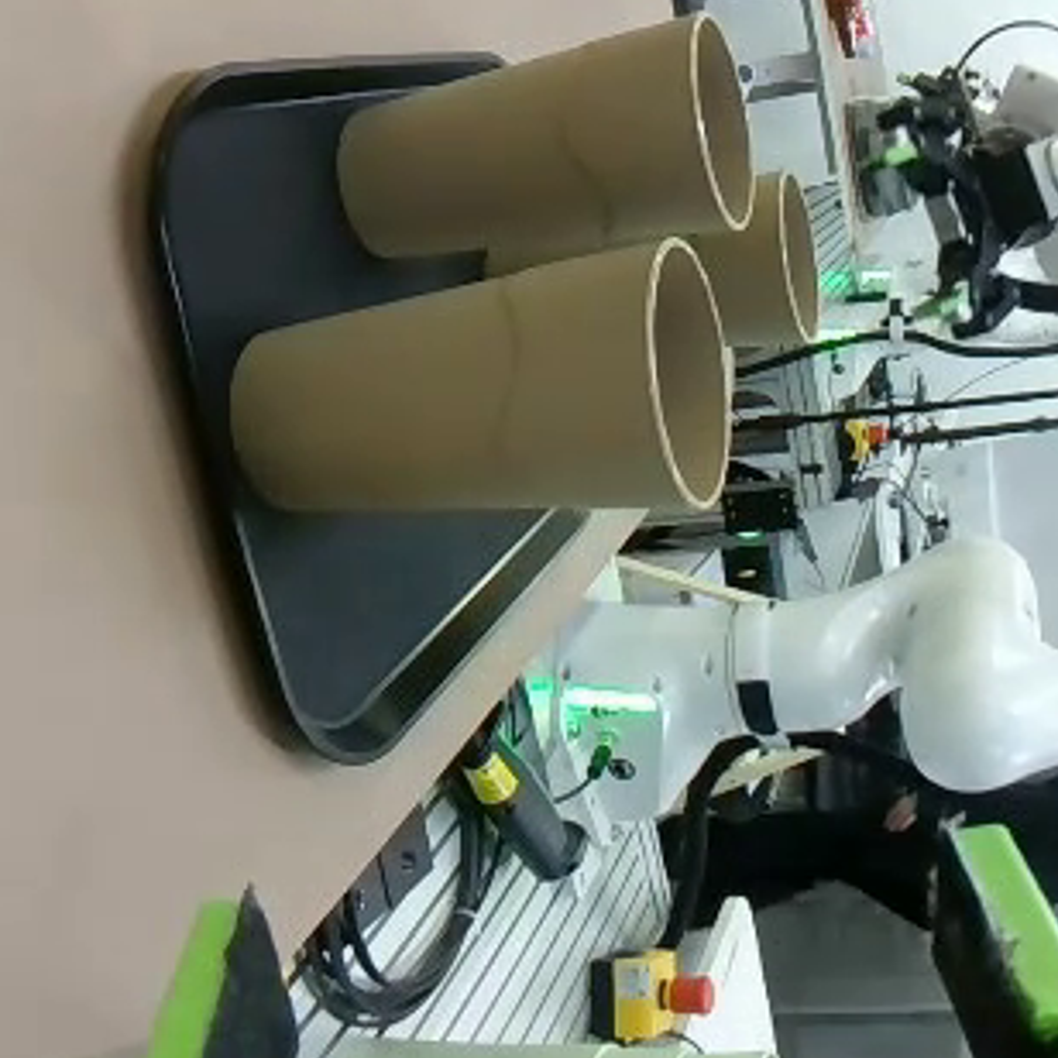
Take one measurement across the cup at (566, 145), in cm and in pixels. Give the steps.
Actual span ≈ 16.8 cm
Endpoints: (342, 183), (742, 116)
Span in pixels = sqrt((742 - 342)^2 + (183 - 116)^2) = 406 px
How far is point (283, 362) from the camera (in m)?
0.411
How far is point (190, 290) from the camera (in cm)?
40.0
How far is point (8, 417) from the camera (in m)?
0.319
